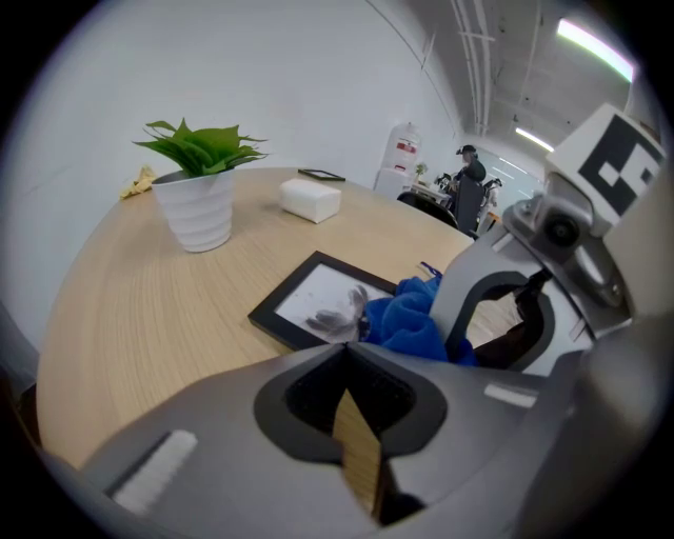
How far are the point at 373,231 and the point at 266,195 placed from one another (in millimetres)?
292

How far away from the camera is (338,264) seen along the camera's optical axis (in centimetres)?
19.2

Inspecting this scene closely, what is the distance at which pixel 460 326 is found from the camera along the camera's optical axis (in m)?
0.074

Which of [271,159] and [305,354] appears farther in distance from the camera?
[271,159]

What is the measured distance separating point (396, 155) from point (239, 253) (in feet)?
5.342

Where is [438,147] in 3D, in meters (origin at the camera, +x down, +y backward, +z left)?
(-1.501, -1.498, -1.237)

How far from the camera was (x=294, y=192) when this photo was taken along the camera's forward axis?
27.4 cm

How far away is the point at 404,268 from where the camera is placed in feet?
0.772

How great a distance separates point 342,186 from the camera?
61.3 centimetres

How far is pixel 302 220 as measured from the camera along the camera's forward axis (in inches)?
11.47

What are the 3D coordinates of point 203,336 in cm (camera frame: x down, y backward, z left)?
(5.6, -10.2, 11.2)

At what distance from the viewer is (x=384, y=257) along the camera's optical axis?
0.818 feet

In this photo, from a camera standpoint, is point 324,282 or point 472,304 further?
point 324,282

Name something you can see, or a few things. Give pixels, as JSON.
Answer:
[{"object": "cloth", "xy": [409, 316]}]

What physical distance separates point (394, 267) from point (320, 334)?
15.7 centimetres

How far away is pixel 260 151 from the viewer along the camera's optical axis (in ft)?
2.193

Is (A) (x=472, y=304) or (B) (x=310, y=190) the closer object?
(A) (x=472, y=304)

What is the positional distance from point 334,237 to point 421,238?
0.222m
